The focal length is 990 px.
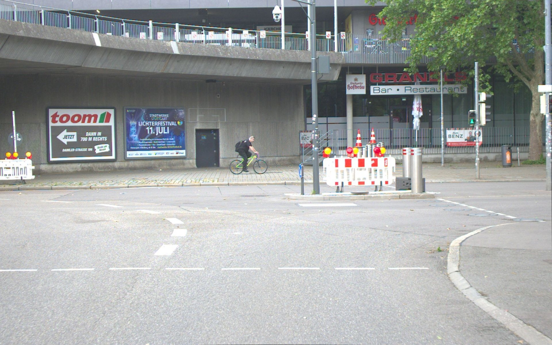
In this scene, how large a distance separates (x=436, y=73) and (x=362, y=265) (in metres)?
44.2

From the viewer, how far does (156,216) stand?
22302mm

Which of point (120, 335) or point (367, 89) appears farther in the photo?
point (367, 89)

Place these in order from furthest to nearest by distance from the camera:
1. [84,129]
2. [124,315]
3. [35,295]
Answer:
1. [84,129]
2. [35,295]
3. [124,315]

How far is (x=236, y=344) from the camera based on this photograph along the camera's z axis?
7735 millimetres

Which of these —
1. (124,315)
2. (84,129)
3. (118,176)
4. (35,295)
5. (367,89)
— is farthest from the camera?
(367,89)

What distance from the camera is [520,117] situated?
193 feet

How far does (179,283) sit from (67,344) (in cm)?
356

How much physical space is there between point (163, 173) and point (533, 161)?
715 inches

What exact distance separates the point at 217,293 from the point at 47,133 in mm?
39694

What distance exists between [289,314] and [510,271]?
3.92m

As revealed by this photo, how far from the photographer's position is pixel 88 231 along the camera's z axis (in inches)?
725

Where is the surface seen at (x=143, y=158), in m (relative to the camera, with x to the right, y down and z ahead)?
(-6.84, -0.55, 51.61)

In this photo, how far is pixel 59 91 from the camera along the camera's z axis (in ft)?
160

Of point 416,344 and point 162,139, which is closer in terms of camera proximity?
point 416,344

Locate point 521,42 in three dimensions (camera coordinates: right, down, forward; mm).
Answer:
(11078, -5638, 44107)

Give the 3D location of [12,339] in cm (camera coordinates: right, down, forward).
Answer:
(-209, 135, 789)

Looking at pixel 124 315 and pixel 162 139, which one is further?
pixel 162 139

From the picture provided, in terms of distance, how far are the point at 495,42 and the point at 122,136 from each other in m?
19.3

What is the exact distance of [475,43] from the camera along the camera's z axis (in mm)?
46299

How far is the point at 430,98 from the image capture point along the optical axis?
5654cm

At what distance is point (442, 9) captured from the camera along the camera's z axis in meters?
47.9

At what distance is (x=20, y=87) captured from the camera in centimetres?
4844
